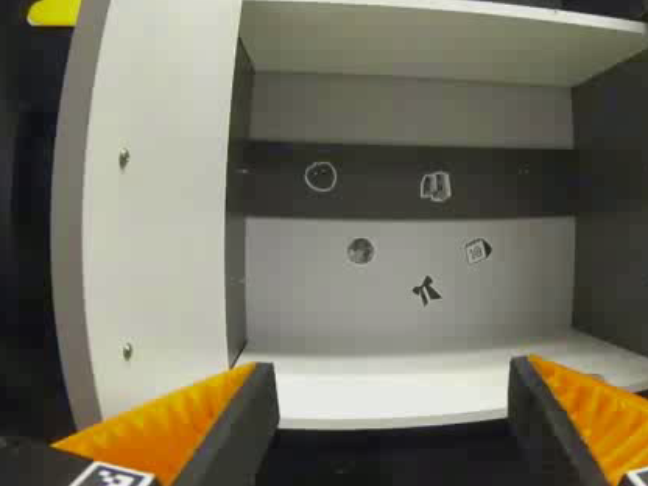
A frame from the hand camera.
dist the surface at x=45, y=415 to the surface at x=486, y=170 (inches): 41.4
straight-line distance the surface at x=491, y=153 to the surface at x=488, y=228 (inches): 5.0
the surface at x=97, y=446 observed depth (inches): 4.3
the surface at x=97, y=446 distance from the surface at x=622, y=290 (inches): 25.3
the surface at x=45, y=415 depth from viewpoint (inches): 36.1
sensor-to-surface at x=488, y=228 distance (inches): 27.6
the surface at x=622, y=290 depth (inches): 22.6
farther from camera (the surface at x=491, y=153 vs the surface at x=630, y=144): surface at x=491, y=153
